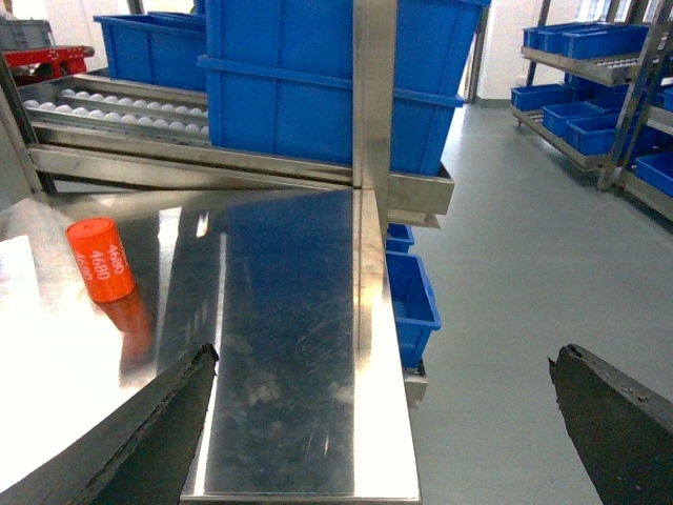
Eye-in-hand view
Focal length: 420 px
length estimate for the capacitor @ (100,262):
9.3 centimetres
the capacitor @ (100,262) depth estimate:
44.3 centimetres
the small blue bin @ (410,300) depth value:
131.4 centimetres
